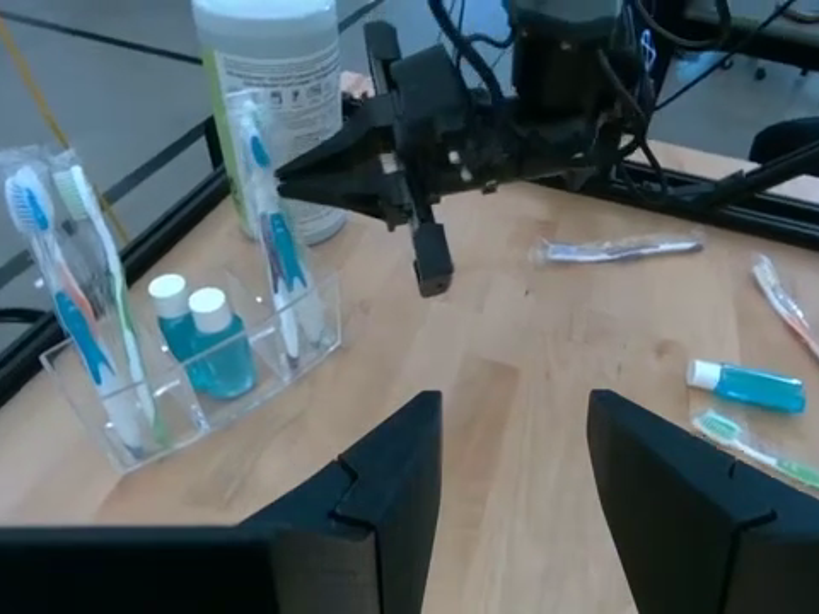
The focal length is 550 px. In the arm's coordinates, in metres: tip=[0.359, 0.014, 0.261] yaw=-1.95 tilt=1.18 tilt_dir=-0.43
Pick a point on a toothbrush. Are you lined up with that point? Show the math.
Toothbrush: pixel (31, 207)
Going straight down, the gripper lands: below the image
Gap right in the image ≈ -0.234 m
Gap up in the image ≈ 0.189 m
Image right, in the arm's axes = (cos(yaw), sin(yaw)) = (cos(-1.95), sin(-1.95)) = (-0.370, -0.929)
Image up, in the arm's axes = (-sin(yaw), cos(yaw)) = (0.929, -0.370)
Move = gap right · image right + gap up · image up = -0.234 · (-0.370, -0.929) + 0.189 · (0.929, -0.370) = (0.262, 0.147) m
New position = tip + move = (0.359, 0.014) + (0.262, 0.147) = (0.621, 0.161) m
Distance to move = √(0.262² + 0.147²) = 0.300 m
Lined up (within 0.02 m)? 0.300 ≥ 0.02, so no
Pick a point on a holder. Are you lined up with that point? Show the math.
Holder: pixel (190, 411)
Going straight down, the gripper lands: below the image
Gap right in the image ≈ -0.168 m
Gap up in the image ≈ 0.160 m
Image right, in the arm's axes = (cos(yaw), sin(yaw)) = (cos(-1.95), sin(-1.95)) = (-0.370, -0.929)
Image up, in the arm's axes = (-sin(yaw), cos(yaw)) = (0.929, -0.370)
Move = gap right · image right + gap up · image up = -0.168 · (-0.370, -0.929) + 0.160 · (0.929, -0.370) = (0.211, 0.097) m
New position = tip + move = (0.359, 0.014) + (0.211, 0.097) = (0.570, 0.111) m
Distance to move = √(0.211² + 0.097²) = 0.232 m
Lined up (within 0.02 m)? 0.232 ≥ 0.02, so no
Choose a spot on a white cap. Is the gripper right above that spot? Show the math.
White cap: pixel (209, 306)
Going straight down, the gripper lands: below the image
Gap right in the image ≈ -0.153 m
Gap up in the image ≈ 0.191 m
Image right, in the arm's axes = (cos(yaw), sin(yaw)) = (cos(-1.95), sin(-1.95)) = (-0.370, -0.929)
Image up, in the arm's axes = (-sin(yaw), cos(yaw)) = (0.929, -0.370)
Move = gap right · image right + gap up · image up = -0.153 · (-0.370, -0.929) + 0.191 · (0.929, -0.370) = (0.234, 0.071) m
New position = tip + move = (0.359, 0.014) + (0.234, 0.071) = (0.593, 0.085) m
Distance to move = √(0.234² + 0.071²) = 0.245 m
Lined up (within 0.02 m)? 0.245 ≥ 0.02, so no
